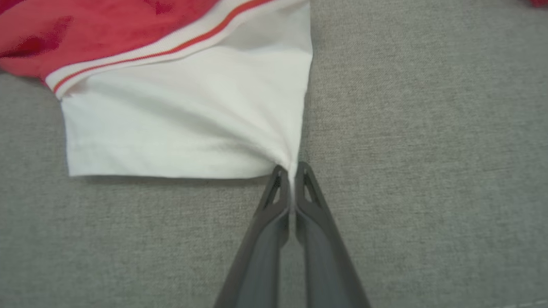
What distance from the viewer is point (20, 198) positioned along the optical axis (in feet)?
0.424

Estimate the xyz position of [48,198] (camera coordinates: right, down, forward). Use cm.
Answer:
(-11.2, 2.2, 12.7)

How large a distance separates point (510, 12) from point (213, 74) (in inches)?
7.11

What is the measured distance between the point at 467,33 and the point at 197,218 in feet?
0.576

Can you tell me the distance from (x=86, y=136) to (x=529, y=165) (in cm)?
21.0

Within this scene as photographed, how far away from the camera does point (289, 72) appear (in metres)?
0.134

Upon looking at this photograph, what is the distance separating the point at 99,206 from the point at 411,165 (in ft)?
0.479

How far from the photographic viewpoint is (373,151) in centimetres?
11.6

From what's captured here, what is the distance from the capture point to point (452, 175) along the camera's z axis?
0.109 meters

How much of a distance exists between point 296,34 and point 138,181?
111 millimetres

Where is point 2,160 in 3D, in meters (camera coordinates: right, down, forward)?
(-0.150, 0.004, 0.138)

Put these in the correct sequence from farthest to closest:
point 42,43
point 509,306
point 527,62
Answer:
point 42,43
point 527,62
point 509,306

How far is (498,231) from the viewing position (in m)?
0.100

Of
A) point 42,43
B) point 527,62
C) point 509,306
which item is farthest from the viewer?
point 42,43

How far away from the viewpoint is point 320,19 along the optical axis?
15.4 centimetres

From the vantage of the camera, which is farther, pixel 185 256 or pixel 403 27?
pixel 403 27

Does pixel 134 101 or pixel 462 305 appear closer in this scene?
pixel 462 305

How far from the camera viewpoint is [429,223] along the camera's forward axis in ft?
0.342

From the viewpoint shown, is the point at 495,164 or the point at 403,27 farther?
the point at 403,27

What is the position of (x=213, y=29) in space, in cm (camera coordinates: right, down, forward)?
(-3.4, -7.0, 14.1)

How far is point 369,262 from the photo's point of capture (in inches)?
4.05

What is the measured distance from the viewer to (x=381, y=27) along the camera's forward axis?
145mm

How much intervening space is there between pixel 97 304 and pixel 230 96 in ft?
0.365
